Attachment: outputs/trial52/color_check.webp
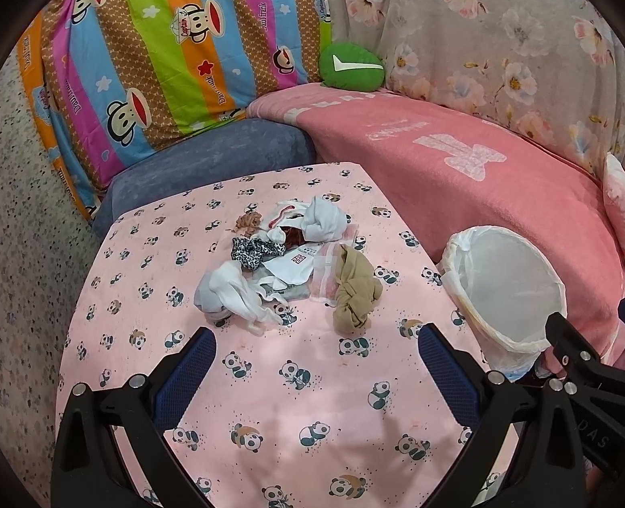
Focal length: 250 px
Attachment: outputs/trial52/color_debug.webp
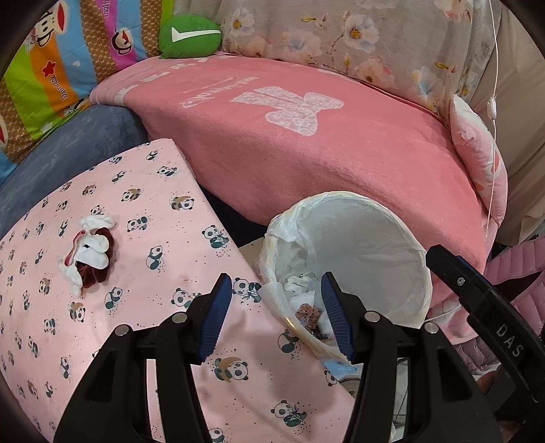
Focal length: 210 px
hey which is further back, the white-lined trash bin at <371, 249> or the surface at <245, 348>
the white-lined trash bin at <371, 249>

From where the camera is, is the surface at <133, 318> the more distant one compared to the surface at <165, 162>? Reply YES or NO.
NO

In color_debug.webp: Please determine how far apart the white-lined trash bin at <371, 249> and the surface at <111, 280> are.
41.4 cm

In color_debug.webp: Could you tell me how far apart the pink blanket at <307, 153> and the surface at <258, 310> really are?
25.6 cm

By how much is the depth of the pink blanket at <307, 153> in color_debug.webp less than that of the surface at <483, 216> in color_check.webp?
7.4 cm

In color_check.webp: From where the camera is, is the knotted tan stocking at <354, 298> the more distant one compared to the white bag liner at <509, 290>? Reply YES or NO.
NO

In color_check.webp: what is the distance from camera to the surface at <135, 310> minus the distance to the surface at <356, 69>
-67.1 cm

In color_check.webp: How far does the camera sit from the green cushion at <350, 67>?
98.1 cm

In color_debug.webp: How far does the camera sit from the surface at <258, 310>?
20.8 cm

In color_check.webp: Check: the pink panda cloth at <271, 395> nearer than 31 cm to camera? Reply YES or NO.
YES

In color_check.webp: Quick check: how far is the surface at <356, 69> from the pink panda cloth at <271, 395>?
133.9 cm

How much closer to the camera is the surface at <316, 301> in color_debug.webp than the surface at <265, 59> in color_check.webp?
42.9 cm

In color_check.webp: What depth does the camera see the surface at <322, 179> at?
51.0 cm

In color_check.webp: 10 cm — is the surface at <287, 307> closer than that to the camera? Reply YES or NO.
NO

